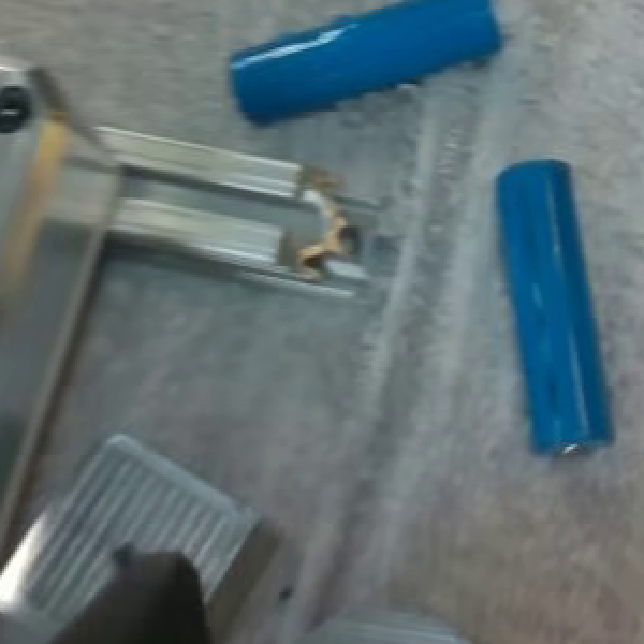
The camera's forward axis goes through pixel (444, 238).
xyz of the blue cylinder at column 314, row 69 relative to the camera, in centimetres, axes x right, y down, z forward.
(-3.1, -4.0, 31.0)

